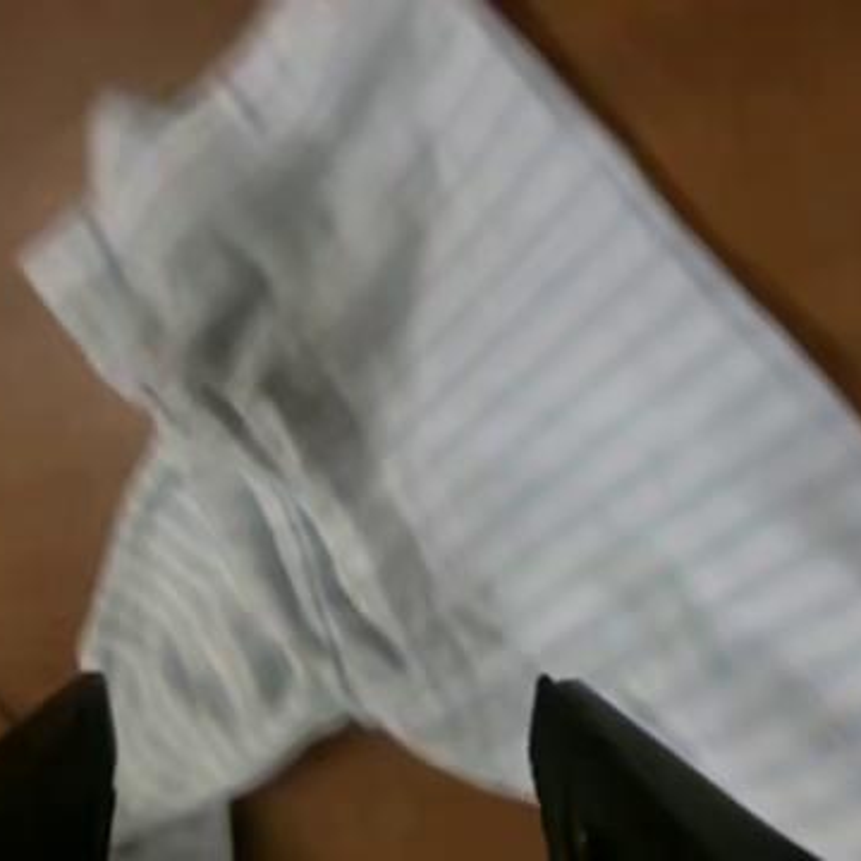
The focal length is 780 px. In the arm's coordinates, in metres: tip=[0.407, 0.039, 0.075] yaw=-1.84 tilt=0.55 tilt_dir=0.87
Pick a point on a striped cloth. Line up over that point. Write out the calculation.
Striped cloth: at (510, 469)
Going straight down, the gripper lands at: (537, 517)
Gap right in the image ≈ -0.007 m
Gap up in the image ≈ 0.011 m
Image right, in the arm's axes = (cos(yaw), sin(yaw)) = (cos(-1.84), sin(-1.84)) = (-0.266, -0.964)
Image up, in the arm's axes = (-sin(yaw), cos(yaw)) = (0.964, -0.266)
Move = gap right * image right + gap up * image up = -0.007 * (-0.266, -0.964) + 0.011 * (0.964, -0.266) = (0.012, 0.004) m
Goal = tip + move = (0.407, 0.039) + (0.012, 0.004) = (0.419, 0.043) m
Distance to move = sqrt(0.012^2 + 0.004^2) = 0.013 m
Lined up to begin with (within 0.02 m)? 0.013 < 0.02, so yes
